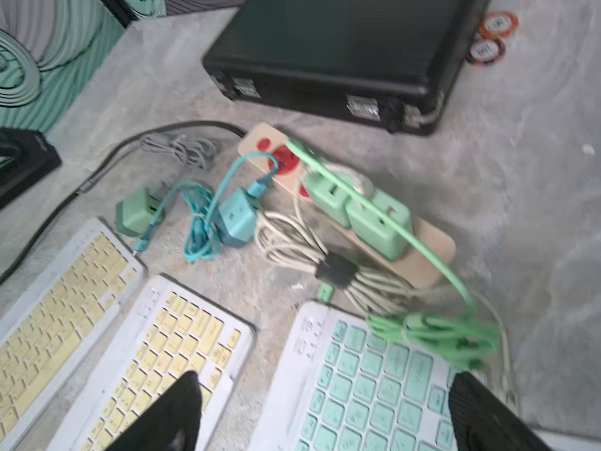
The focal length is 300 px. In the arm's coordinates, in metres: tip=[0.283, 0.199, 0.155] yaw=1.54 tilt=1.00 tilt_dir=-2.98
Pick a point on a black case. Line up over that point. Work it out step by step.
Black case: at (347, 39)
Spot straight below the gripper: (380, 395)
Gap right in the image ≈ 0.001 m
Gap up in the image ≈ 0.299 m
Image right, in the arm's axes = (cos(yaw), sin(yaw)) = (cos(1.54), sin(1.54)) = (0.031, 1.000)
Image up, in the arm's axes = (-sin(yaw), cos(yaw)) = (-1.000, 0.031)
Move = gap right · image right + gap up · image up = 0.001 · (0.031, 1.000) + 0.299 · (-1.000, 0.031) = (-0.299, 0.010) m
Target = tip + move = (0.283, 0.199) + (-0.299, 0.010) = (-0.016, 0.209) m
Distance to move = √((-0.299)² + 0.010²) = 0.299 m
Lined up before moving (within 0.02 m)? 0.299 ≥ 0.02, so no
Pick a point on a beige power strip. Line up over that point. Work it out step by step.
Beige power strip: at (414, 268)
Spot straight below the gripper: (380, 395)
Gap right in the image ≈ 0.036 m
Gap up in the image ≈ 0.078 m
Image right, in the arm's axes = (cos(yaw), sin(yaw)) = (cos(1.54), sin(1.54)) = (0.031, 1.000)
Image up, in the arm's axes = (-sin(yaw), cos(yaw)) = (-1.000, 0.031)
Move = gap right · image right + gap up · image up = 0.036 · (0.031, 1.000) + 0.078 · (-1.000, 0.031) = (-0.077, 0.038) m
Target = tip + move = (0.283, 0.199) + (-0.077, 0.038) = (0.206, 0.237) m
Distance to move = √((-0.077)² + 0.038²) = 0.086 m
Lined up before moving (within 0.02 m)? 0.086 ≥ 0.02, so no
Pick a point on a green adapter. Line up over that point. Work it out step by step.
Green adapter: at (373, 231)
Spot straight below the gripper: (380, 395)
Gap right in the image ≈ 0.012 m (as if seen from straight overhead; perspective puts the point's pixel left of the landing spot)
Gap up in the image ≈ 0.087 m
Image right, in the arm's axes = (cos(yaw), sin(yaw)) = (cos(1.54), sin(1.54)) = (0.031, 1.000)
Image up, in the arm's axes = (-sin(yaw), cos(yaw)) = (-1.000, 0.031)
Move = gap right · image right + gap up · image up = 0.012 · (0.031, 1.000) + 0.087 · (-1.000, 0.031) = (-0.087, 0.015) m
Target = tip + move = (0.283, 0.199) + (-0.087, 0.015) = (0.196, 0.214) m
Distance to move = √((-0.087)² + 0.015²) = 0.088 m
Lined up before moving (within 0.02 m)? 0.088 ≥ 0.02, so no
